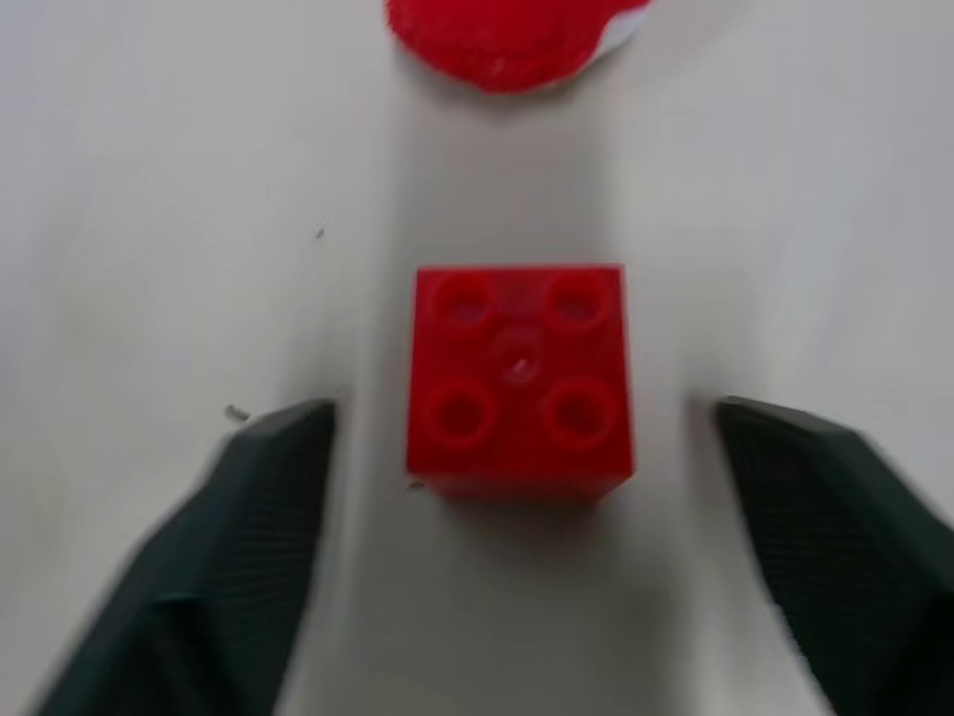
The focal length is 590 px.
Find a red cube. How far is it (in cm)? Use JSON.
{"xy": [517, 416], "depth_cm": 7.9}
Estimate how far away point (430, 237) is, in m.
0.120
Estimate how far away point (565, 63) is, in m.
0.118
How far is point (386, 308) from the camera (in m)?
0.116
